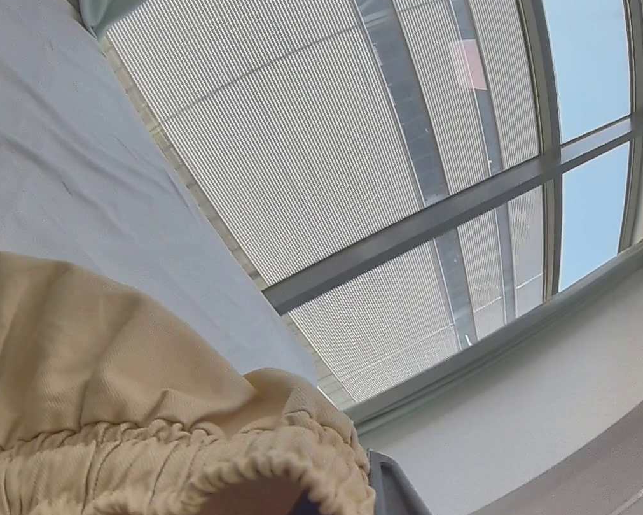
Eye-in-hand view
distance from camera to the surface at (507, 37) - 121.1 cm
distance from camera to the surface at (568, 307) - 187.8 cm
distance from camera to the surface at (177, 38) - 97.9 cm
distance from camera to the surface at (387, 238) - 153.9 cm
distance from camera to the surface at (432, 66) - 123.6 cm
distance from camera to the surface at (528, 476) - 135.6 cm
